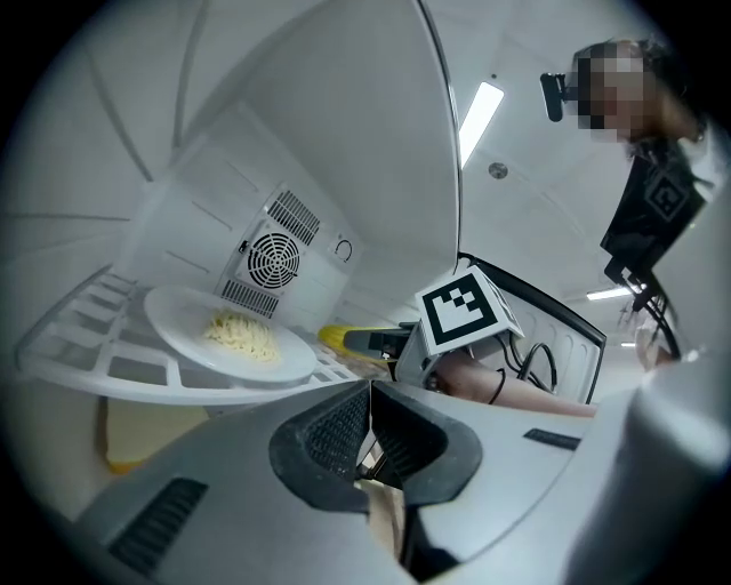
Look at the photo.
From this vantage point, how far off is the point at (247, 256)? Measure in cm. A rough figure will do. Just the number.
19
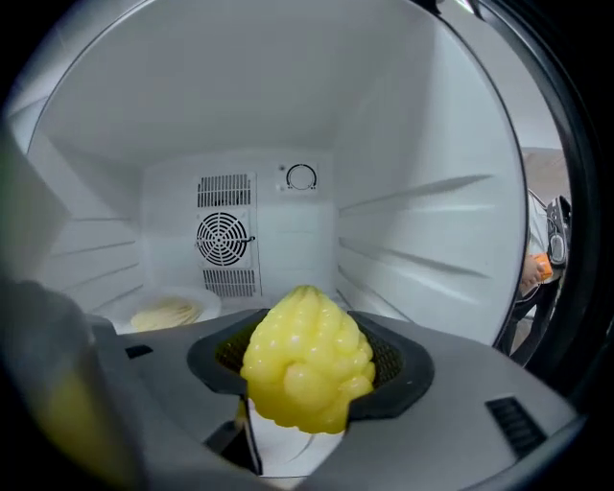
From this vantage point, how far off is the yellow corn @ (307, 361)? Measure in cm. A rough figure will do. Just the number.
6
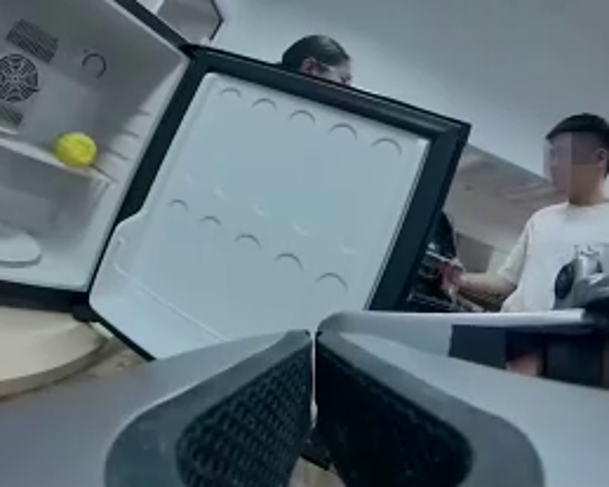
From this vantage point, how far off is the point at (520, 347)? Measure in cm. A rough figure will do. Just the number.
11
